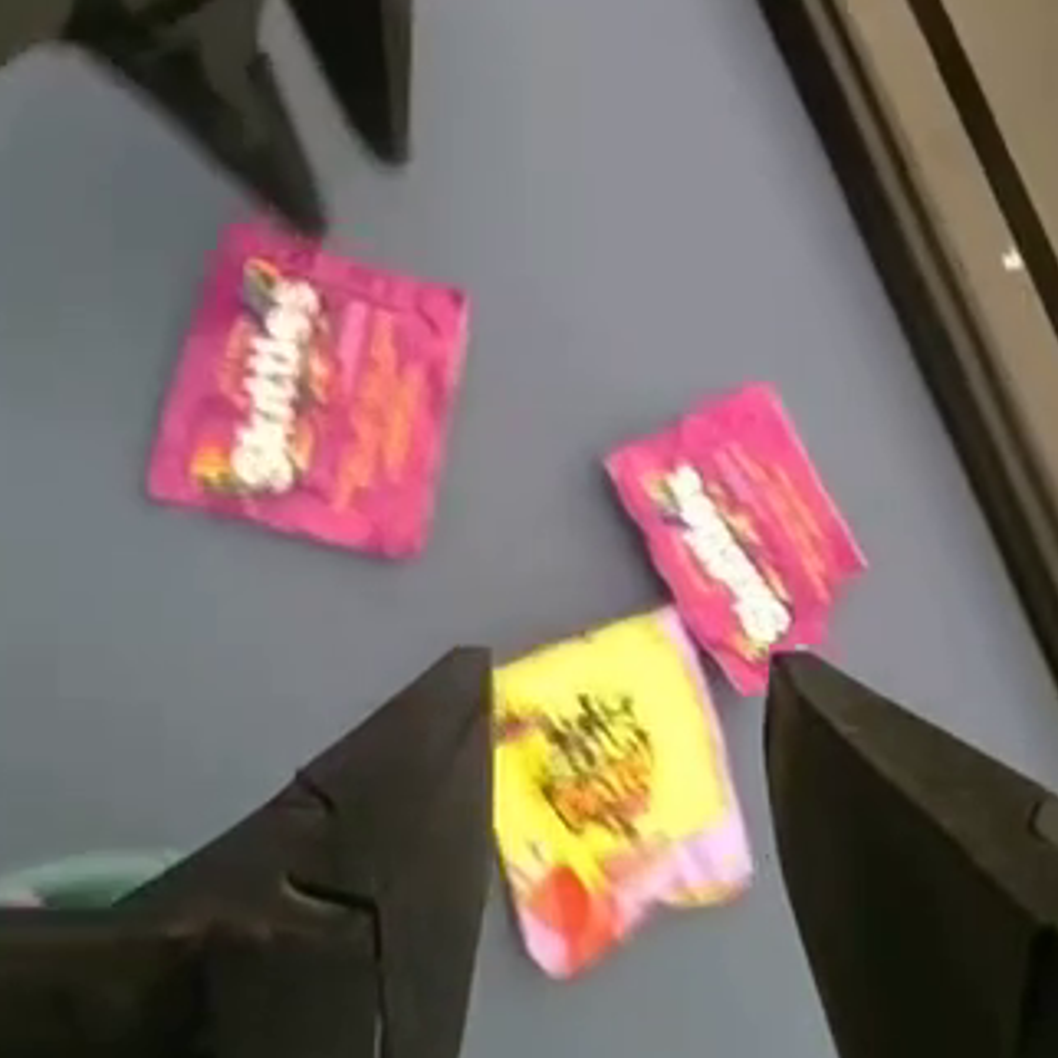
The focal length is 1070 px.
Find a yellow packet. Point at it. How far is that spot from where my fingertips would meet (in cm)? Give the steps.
Where the fingertips would meet: pixel (645, 684), depth ≈ 10.9 cm
Yellow packet: pixel (599, 770), depth ≈ 29.4 cm
Forward = object depth - fingertip depth = 29.4 - 10.9 = 18.5 cm
Right of the fingertips ≈ 0.5 cm
Down from the fingertips ≈ 5.5 cm
Total distance = √(forward² + right² + down²) = √(18.5² + 0.5² + 5.5²) = 19.3 cm
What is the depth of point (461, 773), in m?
0.080
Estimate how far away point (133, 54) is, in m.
0.207
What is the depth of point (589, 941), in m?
0.286
